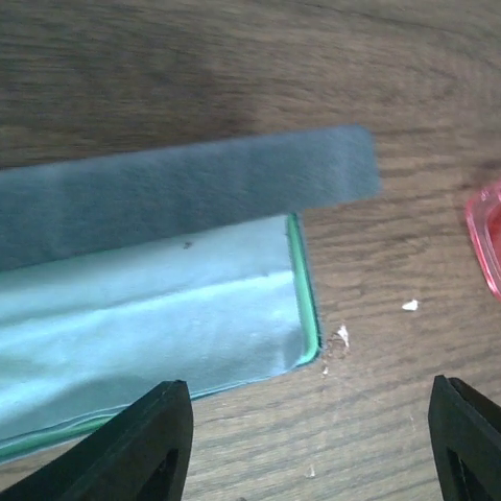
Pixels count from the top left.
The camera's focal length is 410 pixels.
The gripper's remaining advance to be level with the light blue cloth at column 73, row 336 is 0.046 metres.
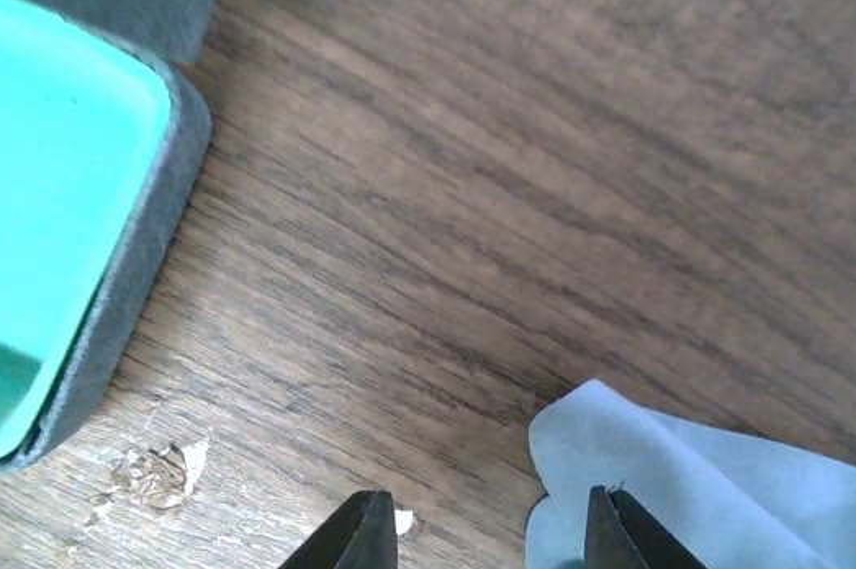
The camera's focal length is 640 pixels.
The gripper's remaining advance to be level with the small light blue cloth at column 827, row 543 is 0.015 metres.
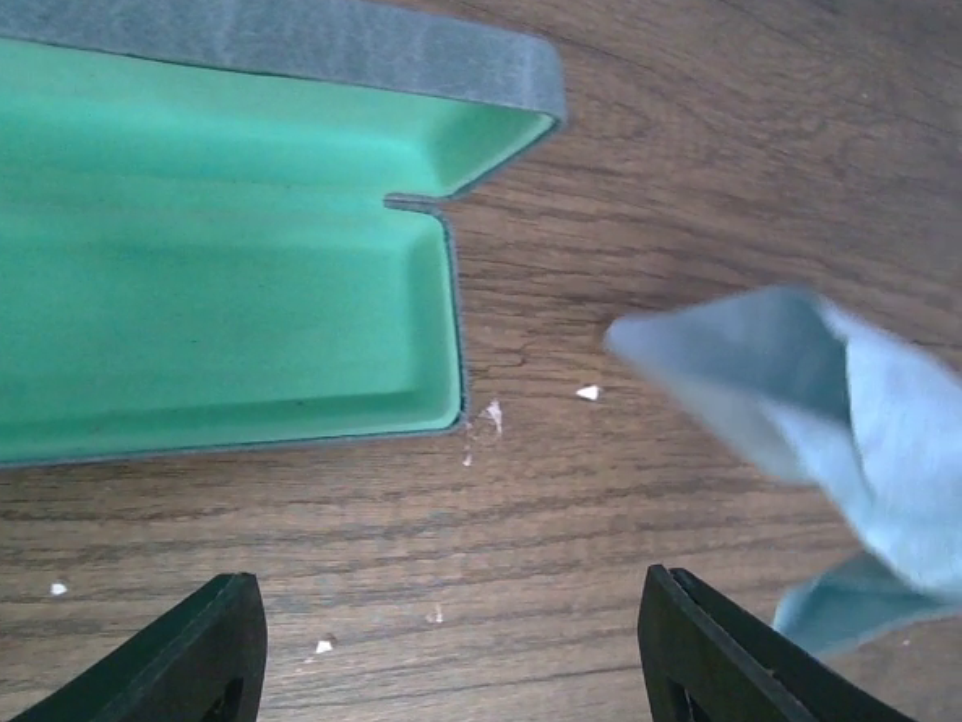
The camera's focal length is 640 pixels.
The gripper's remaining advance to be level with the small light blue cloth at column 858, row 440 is 0.052 metres.
